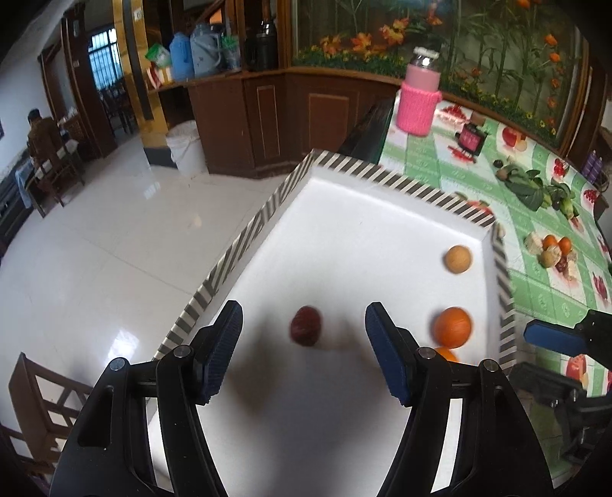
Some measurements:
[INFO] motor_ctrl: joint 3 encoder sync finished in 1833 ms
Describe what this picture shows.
A black gripper reaches over a white surface with a striped border holding a few round fruits and a dark red item, beside a table with a green checked cloth in a tiled room.
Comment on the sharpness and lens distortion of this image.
The image is a little soft, with a wide-angle lens bending the edges of the view.
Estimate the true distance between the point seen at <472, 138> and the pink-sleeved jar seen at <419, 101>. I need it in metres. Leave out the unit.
0.139
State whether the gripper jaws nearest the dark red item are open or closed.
open
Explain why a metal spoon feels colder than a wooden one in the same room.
Metal conducts heat away from your hand faster than wood does.
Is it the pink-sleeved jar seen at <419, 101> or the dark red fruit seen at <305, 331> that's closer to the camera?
dark red fruit
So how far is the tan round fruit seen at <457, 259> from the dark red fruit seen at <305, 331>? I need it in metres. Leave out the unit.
0.148
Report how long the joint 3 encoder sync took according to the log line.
1833 ms
